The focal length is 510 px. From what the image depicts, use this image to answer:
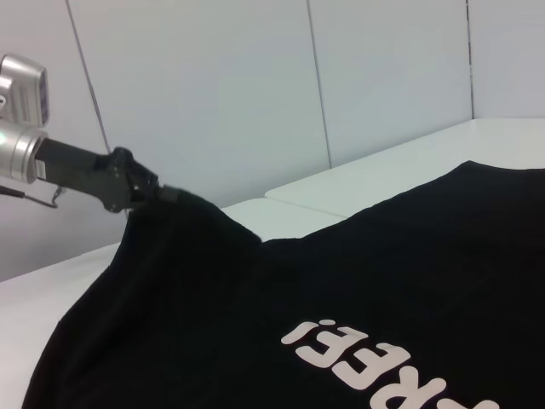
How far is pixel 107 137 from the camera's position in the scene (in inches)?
31.79

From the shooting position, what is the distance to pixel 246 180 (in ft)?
3.080

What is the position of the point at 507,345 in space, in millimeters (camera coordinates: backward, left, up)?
(-369, -162, -99)

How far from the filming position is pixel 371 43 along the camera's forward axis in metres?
1.002

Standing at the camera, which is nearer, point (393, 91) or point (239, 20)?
point (239, 20)

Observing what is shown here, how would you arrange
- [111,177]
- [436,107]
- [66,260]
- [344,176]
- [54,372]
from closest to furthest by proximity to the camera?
1. [54,372]
2. [111,177]
3. [66,260]
4. [344,176]
5. [436,107]

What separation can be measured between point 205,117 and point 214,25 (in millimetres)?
147

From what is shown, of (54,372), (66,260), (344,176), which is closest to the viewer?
(54,372)

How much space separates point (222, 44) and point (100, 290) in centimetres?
51.6

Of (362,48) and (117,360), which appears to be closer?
(117,360)

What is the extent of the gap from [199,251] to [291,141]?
18.42 inches

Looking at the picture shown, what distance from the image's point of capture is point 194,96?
85.8 cm

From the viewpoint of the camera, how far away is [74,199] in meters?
0.804

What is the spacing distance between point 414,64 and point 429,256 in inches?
25.34

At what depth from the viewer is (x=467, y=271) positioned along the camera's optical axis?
0.487 m

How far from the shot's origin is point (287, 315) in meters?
0.460

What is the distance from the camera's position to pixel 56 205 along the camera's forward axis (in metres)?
0.789

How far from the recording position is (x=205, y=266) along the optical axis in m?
0.544

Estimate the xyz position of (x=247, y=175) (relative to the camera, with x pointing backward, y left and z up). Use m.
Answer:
(-0.937, 0.055, 0.054)

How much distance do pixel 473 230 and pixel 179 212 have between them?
325 millimetres

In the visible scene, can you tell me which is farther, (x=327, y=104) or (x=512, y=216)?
(x=327, y=104)

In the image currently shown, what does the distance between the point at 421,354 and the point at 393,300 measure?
0.277ft

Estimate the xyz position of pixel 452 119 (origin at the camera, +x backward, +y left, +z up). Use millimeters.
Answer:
(-1150, -387, 191)
